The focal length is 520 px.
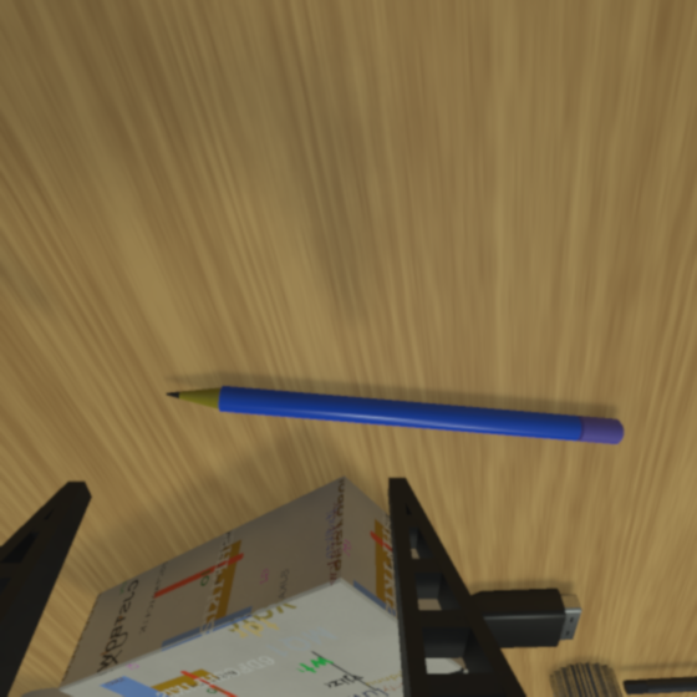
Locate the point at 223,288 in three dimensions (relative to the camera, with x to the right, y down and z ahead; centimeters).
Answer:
(-3.3, -1.6, 13.8)

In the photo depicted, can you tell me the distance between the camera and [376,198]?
4.84 inches

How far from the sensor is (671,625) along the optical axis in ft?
0.78

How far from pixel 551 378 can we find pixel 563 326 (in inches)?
0.74

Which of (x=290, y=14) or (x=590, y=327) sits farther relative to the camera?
(x=590, y=327)

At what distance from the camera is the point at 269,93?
11.0 centimetres

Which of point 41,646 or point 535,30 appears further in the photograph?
point 41,646

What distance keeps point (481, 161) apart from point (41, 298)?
0.392 ft

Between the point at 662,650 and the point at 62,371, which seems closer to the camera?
the point at 62,371

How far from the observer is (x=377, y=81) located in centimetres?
10.8

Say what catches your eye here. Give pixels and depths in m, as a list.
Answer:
- plug (529, 616): 0.213 m
- pen (406, 413): 0.155 m
- gear (585, 681): 0.255 m
- box (259, 612): 0.162 m

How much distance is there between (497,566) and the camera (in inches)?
8.40

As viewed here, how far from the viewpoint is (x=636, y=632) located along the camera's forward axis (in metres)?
0.24

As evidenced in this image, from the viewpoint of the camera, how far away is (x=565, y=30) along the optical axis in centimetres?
10.2

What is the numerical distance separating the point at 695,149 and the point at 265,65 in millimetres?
95

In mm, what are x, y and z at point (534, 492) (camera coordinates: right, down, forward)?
(66, 51, 185)

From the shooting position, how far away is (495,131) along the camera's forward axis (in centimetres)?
11.4

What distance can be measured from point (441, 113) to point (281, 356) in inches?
3.03
